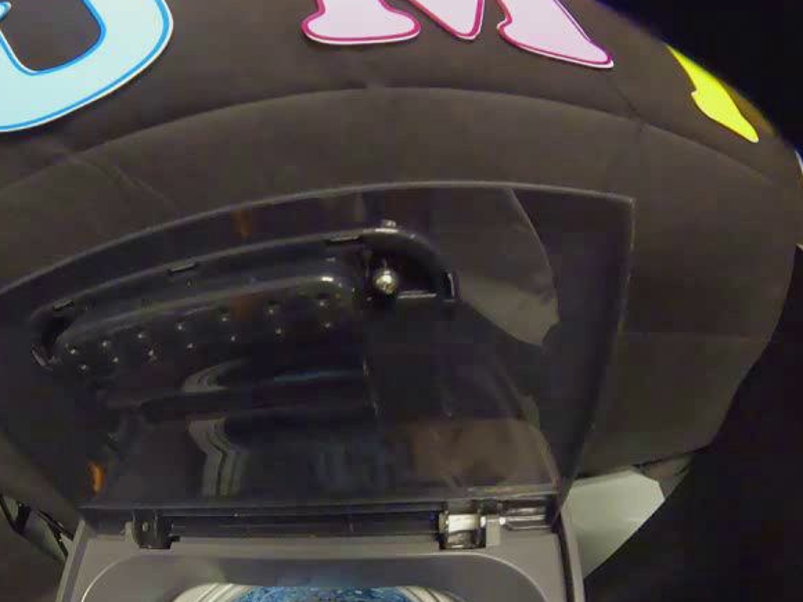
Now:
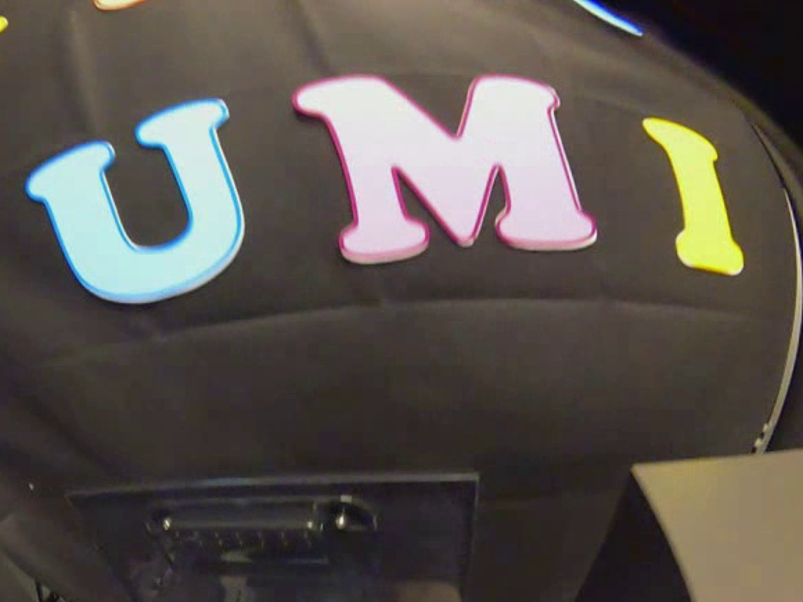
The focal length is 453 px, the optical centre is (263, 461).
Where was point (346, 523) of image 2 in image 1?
[396, 285]
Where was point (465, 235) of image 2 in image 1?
[464, 31]
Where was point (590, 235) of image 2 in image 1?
[606, 62]
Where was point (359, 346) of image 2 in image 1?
[342, 134]
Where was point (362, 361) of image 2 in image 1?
[347, 152]
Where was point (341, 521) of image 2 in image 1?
[385, 280]
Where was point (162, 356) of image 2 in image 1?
[81, 179]
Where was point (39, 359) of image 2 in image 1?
out of view
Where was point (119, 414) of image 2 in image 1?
[39, 265]
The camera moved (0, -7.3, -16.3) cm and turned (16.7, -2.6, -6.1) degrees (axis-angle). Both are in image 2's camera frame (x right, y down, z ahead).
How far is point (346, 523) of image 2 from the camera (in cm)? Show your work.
Same point in image 1: (396, 285)
Lens distortion: too large to triangulate
Depth ≈ 32.9 cm
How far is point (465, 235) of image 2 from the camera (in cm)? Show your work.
Same point in image 1: (464, 31)
Lens distortion: too large to triangulate
Depth ≈ 45.2 cm
